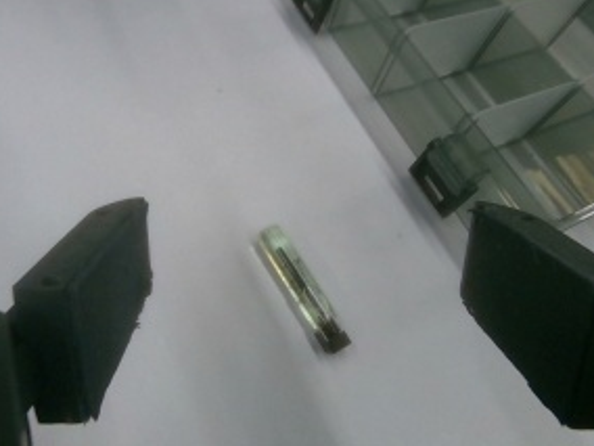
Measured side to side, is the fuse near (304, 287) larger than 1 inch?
No.
